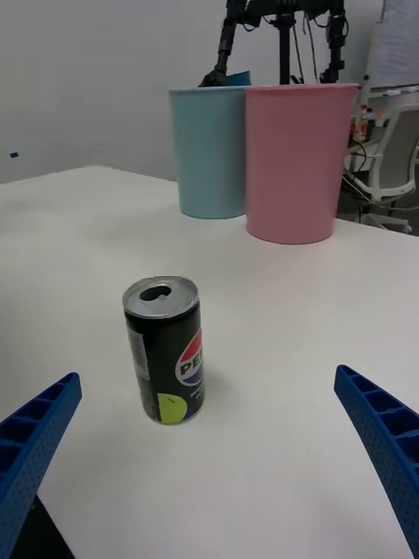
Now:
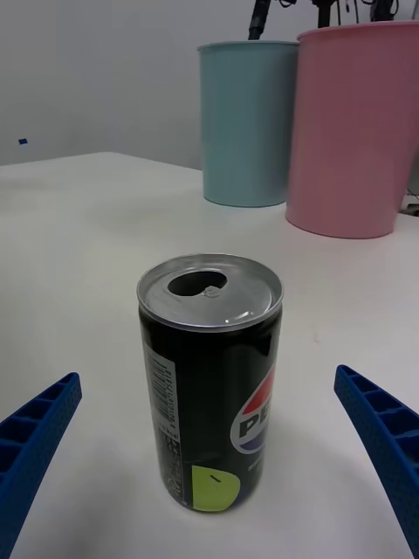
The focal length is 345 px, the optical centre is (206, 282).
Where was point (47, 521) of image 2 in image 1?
[77, 433]
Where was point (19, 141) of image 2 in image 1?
[11, 155]
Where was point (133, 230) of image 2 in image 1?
[121, 243]
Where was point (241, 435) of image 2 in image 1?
[182, 374]
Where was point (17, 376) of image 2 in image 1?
[45, 357]
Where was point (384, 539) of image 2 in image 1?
[268, 430]
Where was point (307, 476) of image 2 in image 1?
[231, 404]
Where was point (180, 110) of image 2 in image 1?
[161, 116]
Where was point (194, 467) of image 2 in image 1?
[158, 394]
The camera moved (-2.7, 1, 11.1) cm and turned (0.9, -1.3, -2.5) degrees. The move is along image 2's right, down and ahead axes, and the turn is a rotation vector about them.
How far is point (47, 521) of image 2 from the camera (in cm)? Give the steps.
Match in image 1: (77, 433)
Lens distortion: too large to triangulate
Depth ≈ 14.9 cm
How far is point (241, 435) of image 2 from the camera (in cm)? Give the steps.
Match in image 1: (182, 374)
Lens distortion: small
Corrected for the turn = (182, 374) rotated by (-0.9, 1.3, 2.5) degrees = (186, 379)
Disparity in y = 379 - 435 = -56 px
Pixels from centre = 379 - 282 = 97 px
Depth = (focal length × move down - pixels from centre × move ahead) / disparity = (345 × 1 - 97 × 11.1) / (-56) = (345 - 1076.7) / (-56) = -731.7 / (-56) = 13.1 cm
